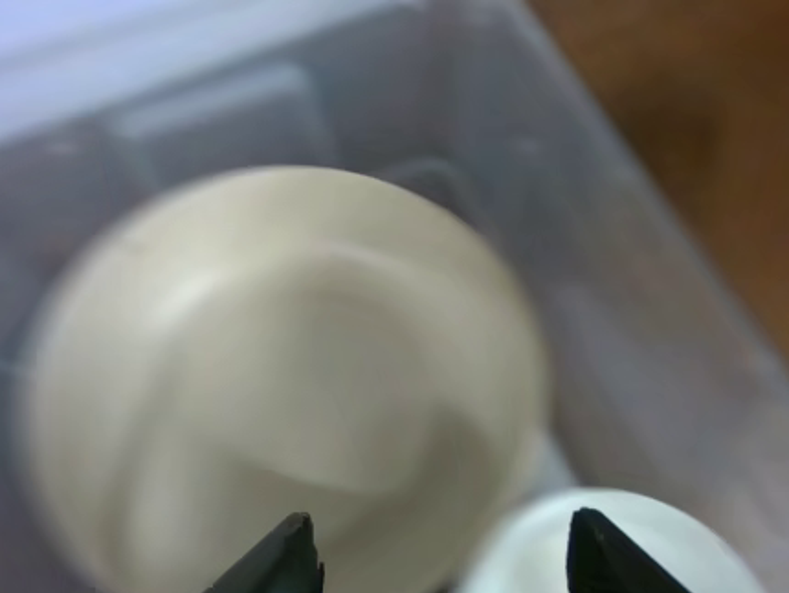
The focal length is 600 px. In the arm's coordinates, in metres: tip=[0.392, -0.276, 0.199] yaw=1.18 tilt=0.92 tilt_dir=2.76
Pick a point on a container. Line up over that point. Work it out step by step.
Container: pixel (50, 107)
Going straight down, the gripper lands at: (448, 589)
Gap right in the picture: about -0.173 m
Gap up in the picture: about 0.185 m
Picture right, in the arm's axes = (cos(yaw), sin(yaw)) = (cos(1.18), sin(1.18)) = (0.381, 0.925)
Picture up, in the arm's axes = (-sin(yaw), cos(yaw)) = (-0.925, 0.381)
Move = gap right * picture right + gap up * picture up = -0.173 * (0.381, 0.925) + 0.185 * (-0.925, 0.381) = (-0.237, -0.090) m
New position = tip + move = (0.392, -0.276) + (-0.237, -0.090) = (0.155, -0.366) m
Distance to move = sqrt((-0.237)^2 + (-0.090)^2) = 0.254 m
Lined up before the move (within 0.02 m)? 0.254 >= 0.02, so no
